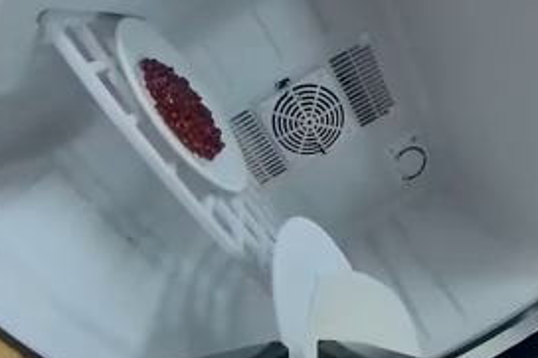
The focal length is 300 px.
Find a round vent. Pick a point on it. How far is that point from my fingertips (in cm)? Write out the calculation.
Where the fingertips would meet: pixel (318, 338), depth ≈ 11.0 cm
Round vent: pixel (307, 119), depth ≈ 32.0 cm
Forward = object depth − fingertip depth = 32.0 − 11.0 = 21.0 cm
Right of the fingertips ≈ 0.2 cm
Down from the fingertips ≈ -14.1 cm
Distance = √(forward² + right² + down²) = √(21.0² + 0.2² + (-14.1)²) = 25.3 cm
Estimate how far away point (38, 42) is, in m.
0.117
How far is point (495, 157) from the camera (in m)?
0.229
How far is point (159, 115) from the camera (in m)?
0.168
